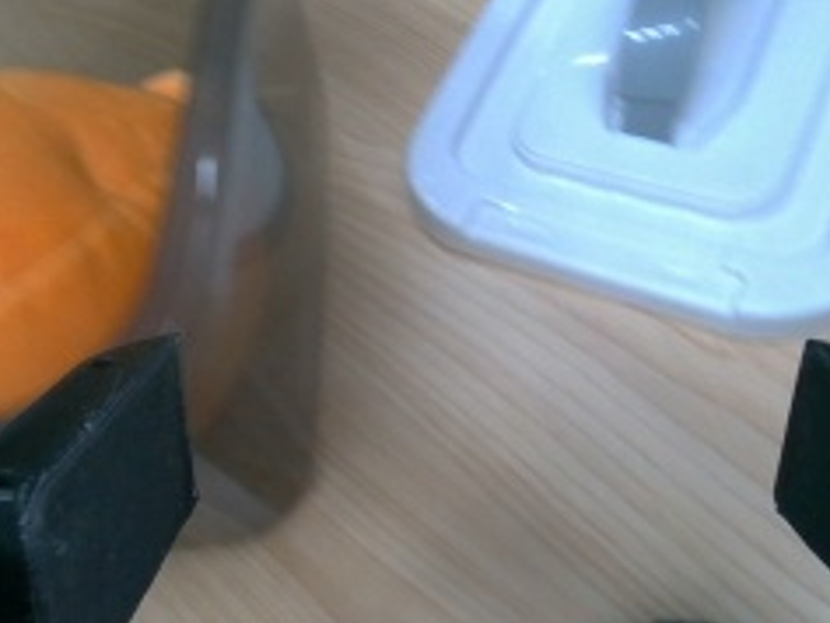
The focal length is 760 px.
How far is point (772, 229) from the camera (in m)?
0.247
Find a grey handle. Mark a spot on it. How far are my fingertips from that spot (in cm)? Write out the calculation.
Where the fingertips would meet: pixel (468, 390), depth ≈ 11.2 cm
Grey handle: pixel (660, 40), depth ≈ 25.8 cm
Ahead = object depth − fingertip depth = 25.8 − 11.2 = 14.6 cm
Right of the fingertips ≈ 7.7 cm
Down from the fingertips ≈ -11.1 cm
Straight-line distance = √(ahead² + right² + down²) = √(14.6² + 7.7² + (-11.1)²) = 19.9 cm
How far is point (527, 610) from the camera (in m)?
0.213
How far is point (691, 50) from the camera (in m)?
0.255
